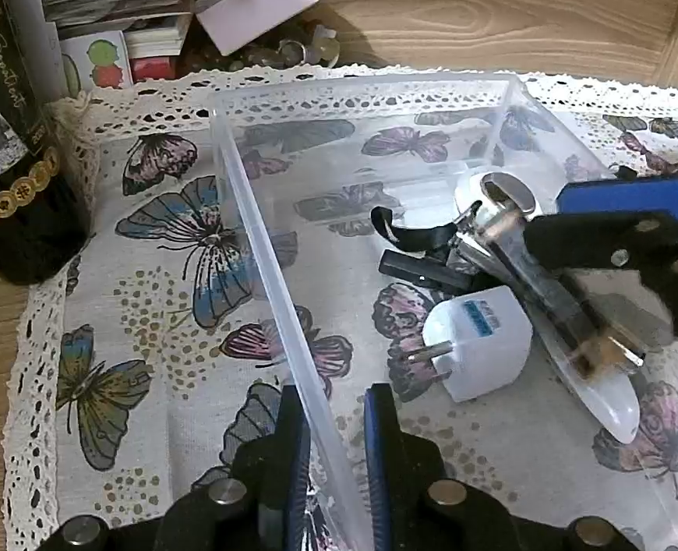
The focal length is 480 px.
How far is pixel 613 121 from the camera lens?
1.183 feet

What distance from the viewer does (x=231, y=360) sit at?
198 millimetres

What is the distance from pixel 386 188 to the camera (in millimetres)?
261

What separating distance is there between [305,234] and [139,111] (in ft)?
0.41

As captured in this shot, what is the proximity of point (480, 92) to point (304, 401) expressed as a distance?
0.629ft

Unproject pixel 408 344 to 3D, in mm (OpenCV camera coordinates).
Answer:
(30, 29, 203)

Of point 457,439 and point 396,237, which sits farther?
point 396,237

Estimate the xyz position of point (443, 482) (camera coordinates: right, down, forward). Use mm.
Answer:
(19, 37, 79)

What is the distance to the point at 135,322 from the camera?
0.21 m

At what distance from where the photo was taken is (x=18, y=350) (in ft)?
0.66

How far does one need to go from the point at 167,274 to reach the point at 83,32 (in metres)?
0.14

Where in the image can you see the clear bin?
(263, 236)

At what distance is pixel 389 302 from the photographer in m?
0.22

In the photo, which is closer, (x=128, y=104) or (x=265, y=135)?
(x=265, y=135)

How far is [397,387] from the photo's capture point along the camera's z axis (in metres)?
0.20

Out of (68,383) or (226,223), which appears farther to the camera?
(226,223)

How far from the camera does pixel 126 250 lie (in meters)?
0.23

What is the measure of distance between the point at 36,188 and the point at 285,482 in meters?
0.20
